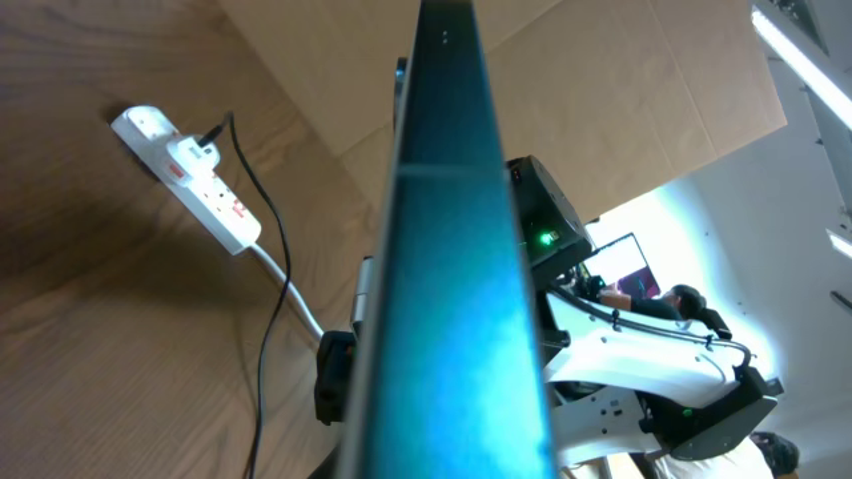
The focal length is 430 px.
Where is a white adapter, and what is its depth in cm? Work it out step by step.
Pixel: (181, 161)
Opposite edges: (173, 192), (217, 150)
Size in pixels = √((217 - 173)² + (192 - 150)²) = 61 px
Actual size ≈ 7.1 cm
Distance = focal length · actual size / size in pixels = 430 · 7.1 / 61 = 50.0 cm
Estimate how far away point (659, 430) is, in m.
0.396
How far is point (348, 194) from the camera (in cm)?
91.3
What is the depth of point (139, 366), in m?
0.394
